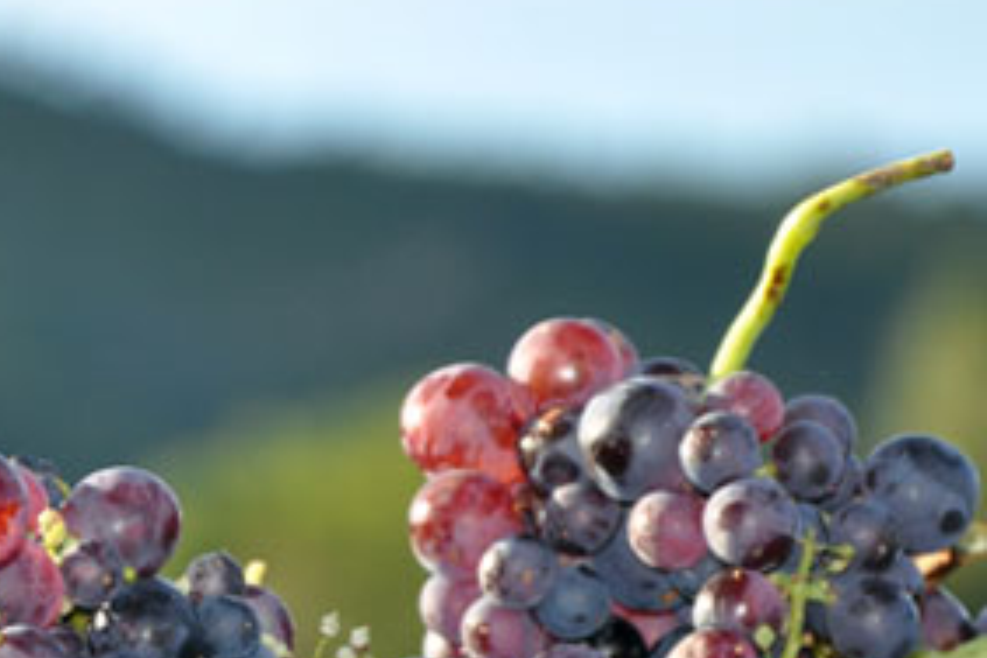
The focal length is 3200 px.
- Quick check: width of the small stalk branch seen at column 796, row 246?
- 0.4 cm
